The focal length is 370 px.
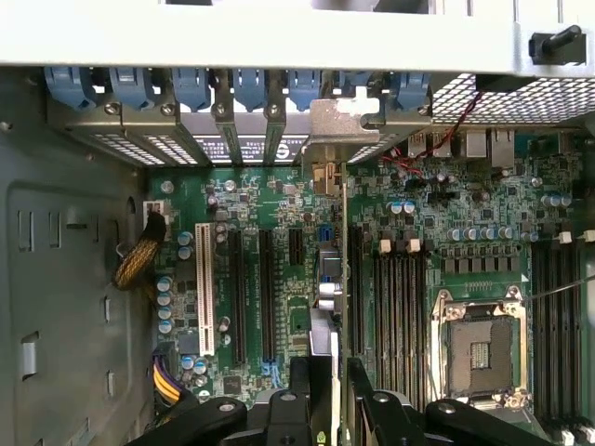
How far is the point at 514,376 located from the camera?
0.276m

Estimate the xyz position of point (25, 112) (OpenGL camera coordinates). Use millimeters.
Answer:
(-92, 39, -123)

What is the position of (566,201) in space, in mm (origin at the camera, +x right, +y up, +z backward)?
(202, 20, -270)

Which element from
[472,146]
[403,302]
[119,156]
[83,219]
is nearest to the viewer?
[83,219]

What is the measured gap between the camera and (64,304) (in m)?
0.147

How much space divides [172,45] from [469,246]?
245 millimetres

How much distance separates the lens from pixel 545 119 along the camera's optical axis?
22.6 cm

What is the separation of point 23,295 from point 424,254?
0.223 metres

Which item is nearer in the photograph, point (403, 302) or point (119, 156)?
point (119, 156)

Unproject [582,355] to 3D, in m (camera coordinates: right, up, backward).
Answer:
(0.220, -0.099, -0.279)

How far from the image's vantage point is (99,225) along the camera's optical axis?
18.2cm

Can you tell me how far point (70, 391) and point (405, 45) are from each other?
0.179 meters

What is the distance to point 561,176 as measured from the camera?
27.9 cm

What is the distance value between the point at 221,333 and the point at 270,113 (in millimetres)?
164

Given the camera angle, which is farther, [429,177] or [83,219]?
[429,177]

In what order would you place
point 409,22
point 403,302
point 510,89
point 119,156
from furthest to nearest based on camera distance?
point 403,302 > point 119,156 > point 510,89 > point 409,22

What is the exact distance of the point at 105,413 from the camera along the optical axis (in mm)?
181

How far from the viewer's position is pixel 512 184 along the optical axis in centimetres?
27.4

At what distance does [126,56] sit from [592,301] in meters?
0.346

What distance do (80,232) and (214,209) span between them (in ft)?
0.321

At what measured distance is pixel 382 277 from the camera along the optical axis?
26.0cm

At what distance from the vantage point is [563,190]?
0.918 ft

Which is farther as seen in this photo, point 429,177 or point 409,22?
point 429,177
